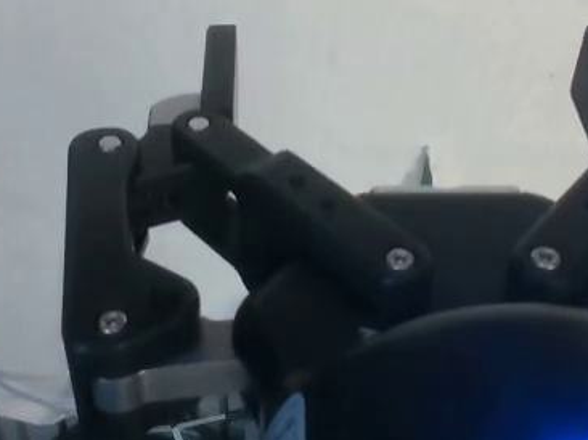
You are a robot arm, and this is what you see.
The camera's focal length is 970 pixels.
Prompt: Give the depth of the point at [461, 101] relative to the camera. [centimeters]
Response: approximately 68.5 cm

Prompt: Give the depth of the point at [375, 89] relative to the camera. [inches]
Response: approximately 26.6 in

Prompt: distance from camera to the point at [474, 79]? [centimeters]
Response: approximately 67.1 cm

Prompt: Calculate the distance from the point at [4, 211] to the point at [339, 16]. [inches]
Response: approximately 12.1 in

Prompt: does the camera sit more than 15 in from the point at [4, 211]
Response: yes

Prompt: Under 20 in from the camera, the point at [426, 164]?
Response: no

